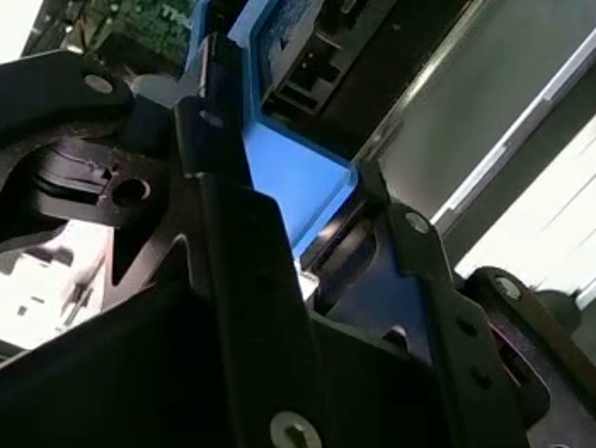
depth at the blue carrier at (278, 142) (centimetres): 13.2
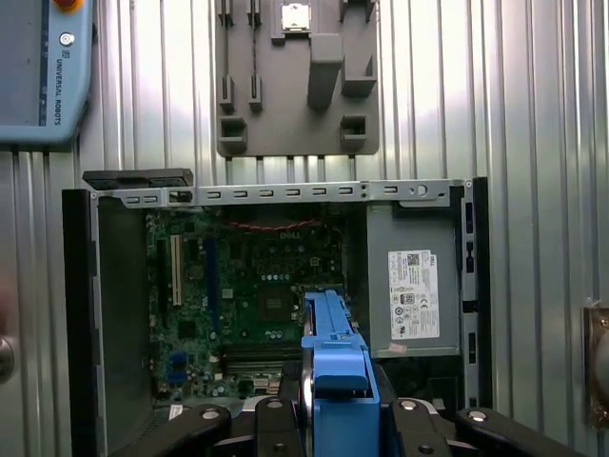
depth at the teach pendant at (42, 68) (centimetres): 44.9
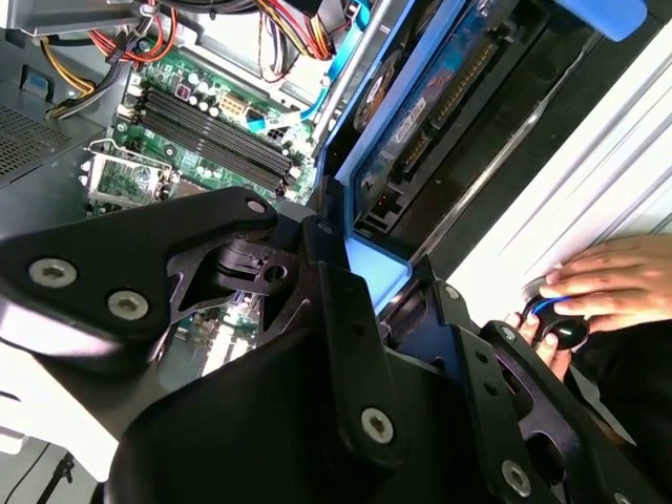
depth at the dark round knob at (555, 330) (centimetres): 42.0
